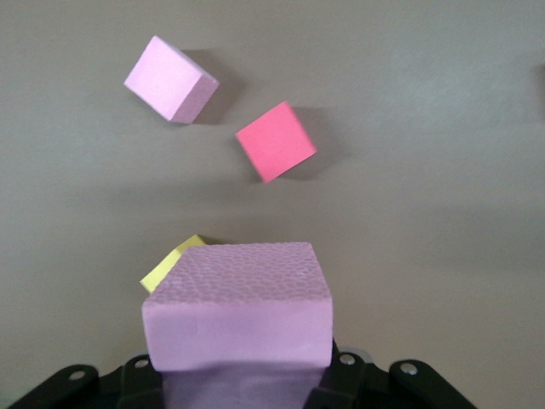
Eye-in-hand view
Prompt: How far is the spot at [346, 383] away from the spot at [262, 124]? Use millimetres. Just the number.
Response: 266

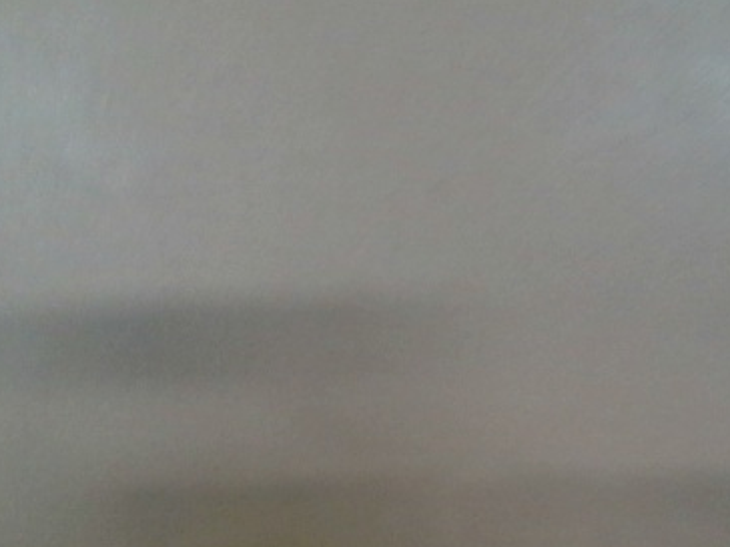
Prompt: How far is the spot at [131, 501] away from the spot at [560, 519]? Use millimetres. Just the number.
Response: 164

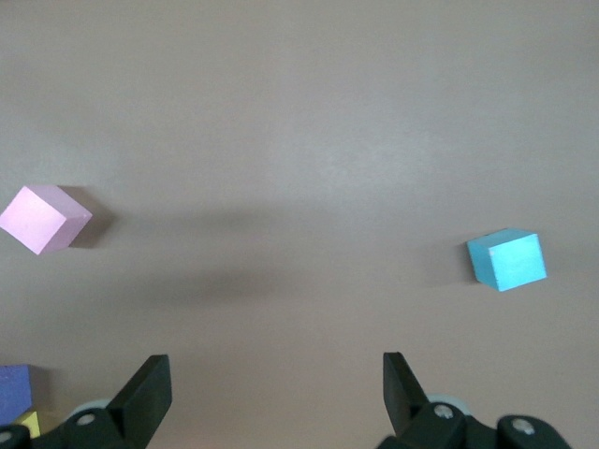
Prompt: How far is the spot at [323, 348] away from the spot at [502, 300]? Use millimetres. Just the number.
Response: 262

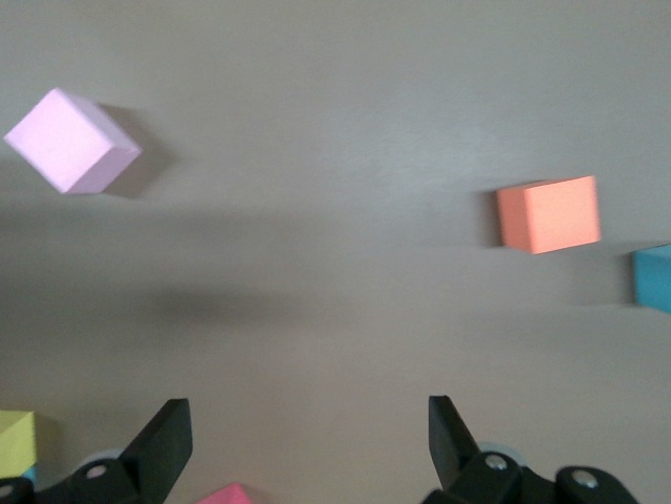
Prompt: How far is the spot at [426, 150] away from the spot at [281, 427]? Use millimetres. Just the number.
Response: 330

